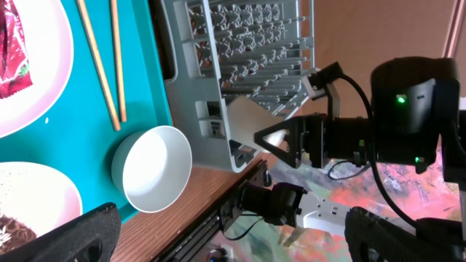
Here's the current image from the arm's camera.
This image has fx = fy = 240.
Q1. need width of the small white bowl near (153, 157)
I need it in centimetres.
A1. 11.6

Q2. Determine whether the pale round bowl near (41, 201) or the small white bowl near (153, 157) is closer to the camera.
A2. pale round bowl

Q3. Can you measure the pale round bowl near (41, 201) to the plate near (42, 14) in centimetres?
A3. 18.4

